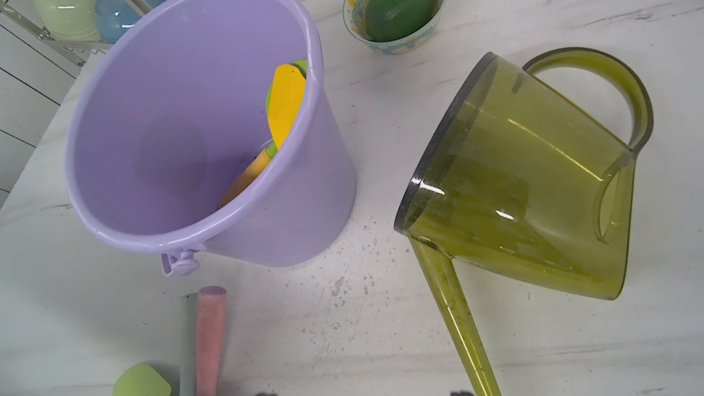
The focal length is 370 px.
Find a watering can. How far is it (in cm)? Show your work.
Position in the image: (521, 176)
Edges: (415, 170), (622, 289)
Span in pixels = √((622 - 415)² + (289 - 170)²) = 239 px
Physical span ≈ 16.6 cm
Depth = focal length × physical span / span in pixels = 370 × 16.6 / 239 = 25.7 cm
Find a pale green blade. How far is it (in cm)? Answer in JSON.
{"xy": [141, 394], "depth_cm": 37.0}
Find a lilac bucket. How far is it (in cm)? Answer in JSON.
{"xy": [295, 226], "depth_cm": 29.5}
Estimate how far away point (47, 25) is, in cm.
53.6
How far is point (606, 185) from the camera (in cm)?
26.1
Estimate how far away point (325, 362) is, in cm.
35.1
